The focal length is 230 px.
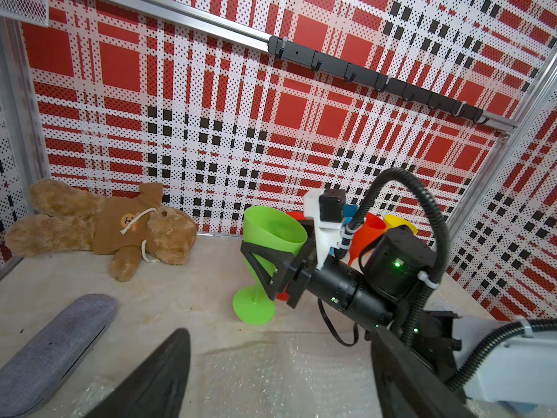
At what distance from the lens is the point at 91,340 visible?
1.119 feet

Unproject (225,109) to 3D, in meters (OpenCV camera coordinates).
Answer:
(-0.124, -0.218, 0.546)

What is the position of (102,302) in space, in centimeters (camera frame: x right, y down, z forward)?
(-28.5, 14.1, 38.1)

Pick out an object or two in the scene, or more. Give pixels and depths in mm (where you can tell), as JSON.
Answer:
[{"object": "grey pouch", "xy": [49, 355], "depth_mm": 301}, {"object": "green goblet", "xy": [272, 231]}]

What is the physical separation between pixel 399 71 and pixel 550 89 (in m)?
0.451

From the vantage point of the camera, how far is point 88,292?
0.424 metres

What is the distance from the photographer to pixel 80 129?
50.7 cm

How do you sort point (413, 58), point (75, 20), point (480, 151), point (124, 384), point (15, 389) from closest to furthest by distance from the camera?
1. point (124, 384)
2. point (15, 389)
3. point (75, 20)
4. point (413, 58)
5. point (480, 151)

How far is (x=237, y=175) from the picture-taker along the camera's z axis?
0.638m

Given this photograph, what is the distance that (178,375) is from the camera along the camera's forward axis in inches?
3.37

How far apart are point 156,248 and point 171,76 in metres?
0.342

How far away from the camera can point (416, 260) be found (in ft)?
0.797

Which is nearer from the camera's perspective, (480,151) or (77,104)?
(77,104)

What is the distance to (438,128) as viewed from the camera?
67.1 cm

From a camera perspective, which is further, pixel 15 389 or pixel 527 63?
pixel 527 63

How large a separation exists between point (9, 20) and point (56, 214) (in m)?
0.312

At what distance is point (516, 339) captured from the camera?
22.2cm

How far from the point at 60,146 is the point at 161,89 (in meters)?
0.253
